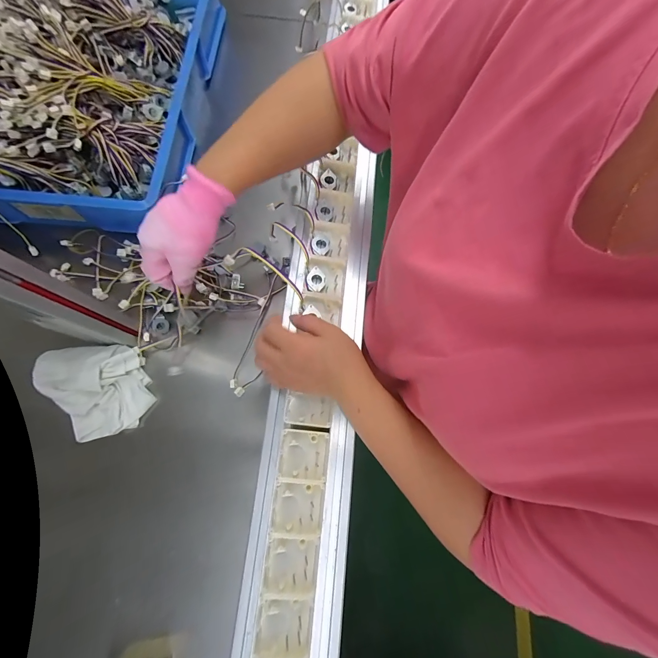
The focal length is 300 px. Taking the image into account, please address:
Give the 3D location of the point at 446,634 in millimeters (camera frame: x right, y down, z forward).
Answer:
(490, 1280, 1269)

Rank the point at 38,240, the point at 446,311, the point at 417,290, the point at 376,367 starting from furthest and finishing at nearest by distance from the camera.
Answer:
1. the point at 38,240
2. the point at 376,367
3. the point at 417,290
4. the point at 446,311

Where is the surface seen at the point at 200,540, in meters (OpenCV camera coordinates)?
(-0.237, 0.390, 0.558)

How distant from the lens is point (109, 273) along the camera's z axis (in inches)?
21.21

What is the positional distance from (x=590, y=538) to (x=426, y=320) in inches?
6.16

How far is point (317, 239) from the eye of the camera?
0.40 meters

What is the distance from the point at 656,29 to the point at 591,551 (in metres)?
0.26

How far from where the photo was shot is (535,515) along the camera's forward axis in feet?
0.66

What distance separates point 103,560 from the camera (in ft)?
1.67

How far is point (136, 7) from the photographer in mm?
524

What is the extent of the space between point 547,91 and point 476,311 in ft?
0.41

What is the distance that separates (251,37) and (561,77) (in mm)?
848

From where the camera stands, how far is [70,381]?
1.438 ft

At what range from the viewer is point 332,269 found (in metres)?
0.39

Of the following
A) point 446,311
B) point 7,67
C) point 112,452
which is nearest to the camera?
point 446,311

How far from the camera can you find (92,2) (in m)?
0.51

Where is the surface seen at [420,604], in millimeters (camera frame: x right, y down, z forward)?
(425, 1283, 1412)

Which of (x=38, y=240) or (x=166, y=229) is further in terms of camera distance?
(x=38, y=240)

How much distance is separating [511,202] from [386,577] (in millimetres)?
1887

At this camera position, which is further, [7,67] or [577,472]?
[7,67]

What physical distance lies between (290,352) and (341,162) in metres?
0.30

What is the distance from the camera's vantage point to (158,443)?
0.68 m

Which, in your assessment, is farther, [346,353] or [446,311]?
[346,353]
